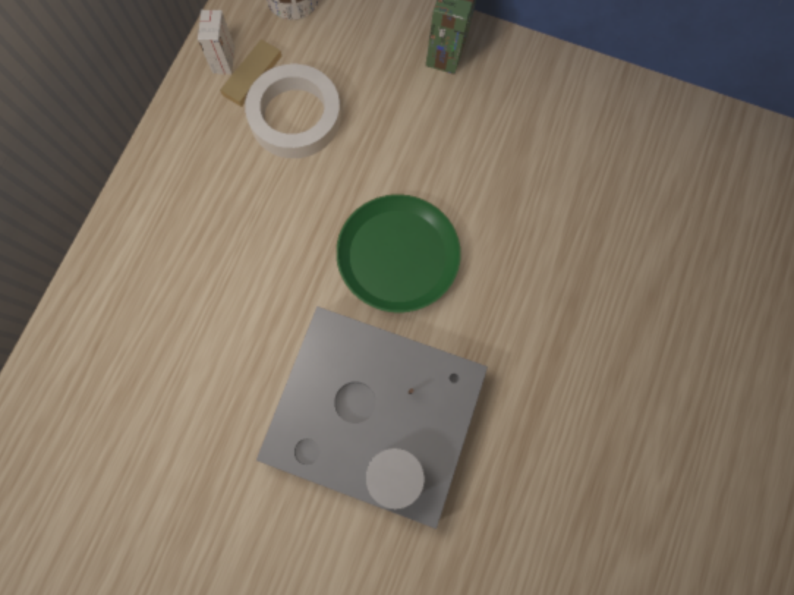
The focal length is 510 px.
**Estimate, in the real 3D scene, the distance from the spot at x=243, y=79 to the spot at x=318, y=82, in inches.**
4 inches

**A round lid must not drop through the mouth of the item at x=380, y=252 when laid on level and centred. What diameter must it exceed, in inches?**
5 inches

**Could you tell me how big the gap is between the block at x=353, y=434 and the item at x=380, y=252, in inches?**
1 inch

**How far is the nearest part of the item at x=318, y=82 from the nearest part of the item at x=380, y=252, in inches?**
4 inches

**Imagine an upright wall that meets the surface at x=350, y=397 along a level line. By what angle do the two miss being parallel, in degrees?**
90°

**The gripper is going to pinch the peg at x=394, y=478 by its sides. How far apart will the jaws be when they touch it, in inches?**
2 inches

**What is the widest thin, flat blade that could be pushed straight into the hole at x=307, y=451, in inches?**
1 inch

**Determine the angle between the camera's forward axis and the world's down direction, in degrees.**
15°

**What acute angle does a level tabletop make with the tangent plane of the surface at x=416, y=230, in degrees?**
0°

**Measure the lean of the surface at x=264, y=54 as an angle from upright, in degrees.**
89°

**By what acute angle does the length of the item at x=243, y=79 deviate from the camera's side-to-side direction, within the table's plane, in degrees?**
57°

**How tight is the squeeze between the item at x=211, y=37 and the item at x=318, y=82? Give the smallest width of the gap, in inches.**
2 inches

